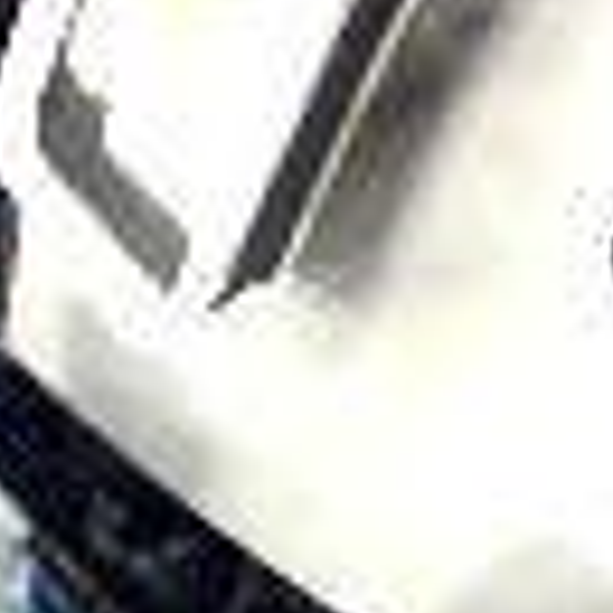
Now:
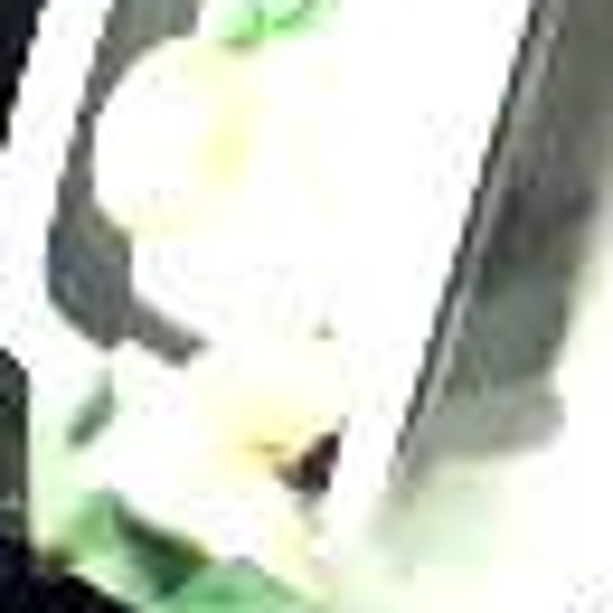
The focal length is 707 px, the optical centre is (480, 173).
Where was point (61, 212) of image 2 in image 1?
[49, 83]
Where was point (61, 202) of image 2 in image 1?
[50, 75]
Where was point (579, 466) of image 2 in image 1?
[390, 332]
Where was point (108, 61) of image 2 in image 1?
out of view
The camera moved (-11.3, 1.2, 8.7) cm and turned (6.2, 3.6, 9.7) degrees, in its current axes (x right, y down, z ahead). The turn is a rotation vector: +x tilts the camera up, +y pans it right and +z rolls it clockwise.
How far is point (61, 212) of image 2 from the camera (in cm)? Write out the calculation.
Same point in image 1: (49, 83)
Lens distortion: too large to triangulate
Depth ~ 42.7 cm
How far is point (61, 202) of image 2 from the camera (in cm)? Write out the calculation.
Same point in image 1: (50, 75)
Lens distortion: too large to triangulate
Depth ~ 42.6 cm
